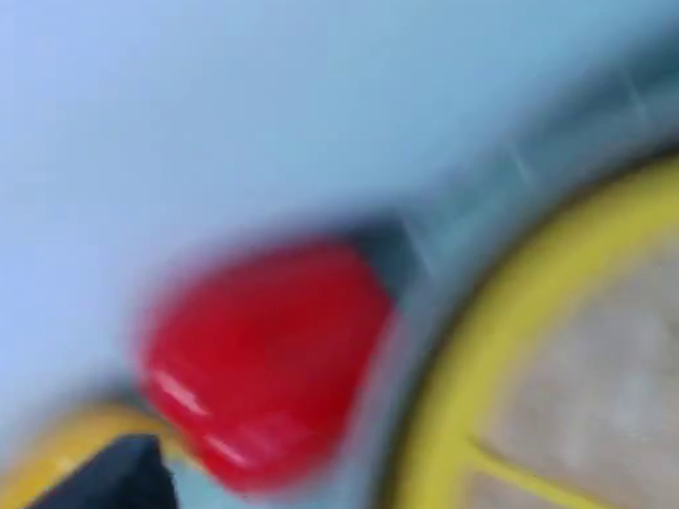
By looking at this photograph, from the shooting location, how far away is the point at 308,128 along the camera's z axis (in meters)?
0.322

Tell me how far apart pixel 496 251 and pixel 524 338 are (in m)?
0.028

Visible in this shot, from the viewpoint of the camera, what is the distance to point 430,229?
1.349ft

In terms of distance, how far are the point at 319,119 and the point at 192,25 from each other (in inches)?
2.54

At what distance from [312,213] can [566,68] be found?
9.0 cm

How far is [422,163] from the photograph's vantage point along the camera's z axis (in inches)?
14.58

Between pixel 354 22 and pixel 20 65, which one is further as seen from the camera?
pixel 354 22

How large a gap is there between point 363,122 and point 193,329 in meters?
0.083

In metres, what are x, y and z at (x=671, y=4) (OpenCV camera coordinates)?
(0.100, -0.076, 0.345)

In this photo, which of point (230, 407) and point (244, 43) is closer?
point (244, 43)

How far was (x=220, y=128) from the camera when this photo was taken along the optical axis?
0.305 metres

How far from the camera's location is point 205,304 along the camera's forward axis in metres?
0.365

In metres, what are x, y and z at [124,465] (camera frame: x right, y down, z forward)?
(-0.019, 0.019, 0.110)

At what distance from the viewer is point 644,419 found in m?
0.288

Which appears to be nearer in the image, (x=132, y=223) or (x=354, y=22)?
(x=354, y=22)

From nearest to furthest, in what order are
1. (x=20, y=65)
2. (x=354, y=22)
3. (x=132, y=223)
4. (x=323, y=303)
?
(x=20, y=65) → (x=354, y=22) → (x=132, y=223) → (x=323, y=303)

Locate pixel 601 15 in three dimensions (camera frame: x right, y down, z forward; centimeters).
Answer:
(7.5, -6.9, 33.1)

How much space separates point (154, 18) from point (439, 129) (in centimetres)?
12.0

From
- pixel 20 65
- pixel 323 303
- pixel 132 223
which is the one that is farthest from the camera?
pixel 323 303

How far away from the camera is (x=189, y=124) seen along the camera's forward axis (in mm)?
298

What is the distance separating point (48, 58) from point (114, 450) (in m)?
0.157

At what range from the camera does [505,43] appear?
32.4 cm

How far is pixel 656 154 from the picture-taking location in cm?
30.5
